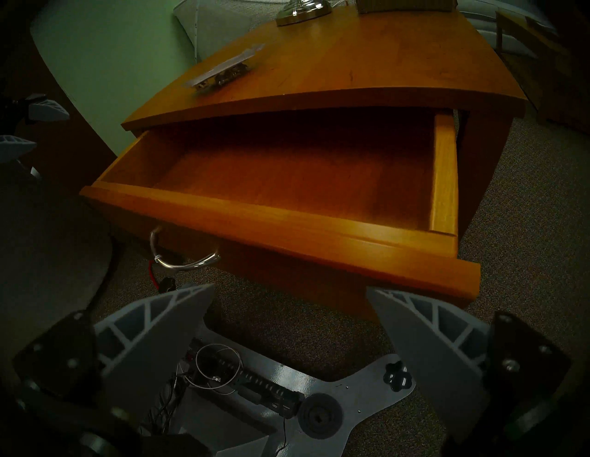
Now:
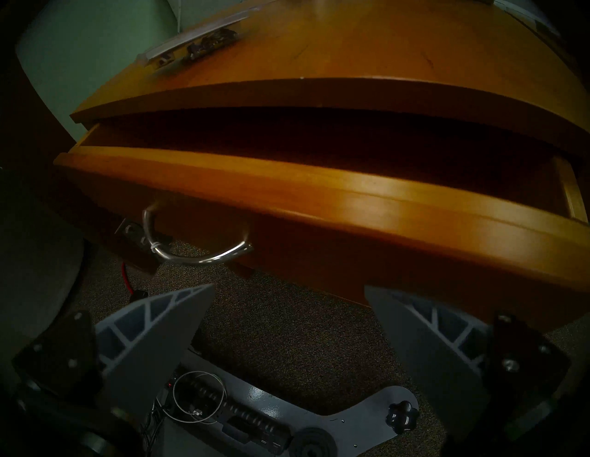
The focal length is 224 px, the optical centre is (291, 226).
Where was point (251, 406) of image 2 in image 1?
[264, 375]
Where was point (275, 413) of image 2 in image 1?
[286, 380]
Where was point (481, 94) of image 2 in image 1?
[373, 89]
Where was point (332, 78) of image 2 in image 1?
[299, 93]
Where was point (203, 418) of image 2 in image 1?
[220, 385]
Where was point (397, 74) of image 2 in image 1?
[330, 87]
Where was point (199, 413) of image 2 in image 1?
[218, 379]
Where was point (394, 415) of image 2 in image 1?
[391, 375]
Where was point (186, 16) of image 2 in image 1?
[202, 43]
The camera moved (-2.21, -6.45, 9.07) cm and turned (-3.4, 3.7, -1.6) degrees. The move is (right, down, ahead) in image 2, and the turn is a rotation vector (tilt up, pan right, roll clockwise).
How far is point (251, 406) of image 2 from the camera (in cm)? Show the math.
Same point in image 1: (264, 375)
Lens distortion: too large to triangulate
Depth ≈ 45.2 cm
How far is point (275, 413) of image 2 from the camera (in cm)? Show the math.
Same point in image 1: (286, 380)
Lens distortion: too large to triangulate
Depth ≈ 43.6 cm
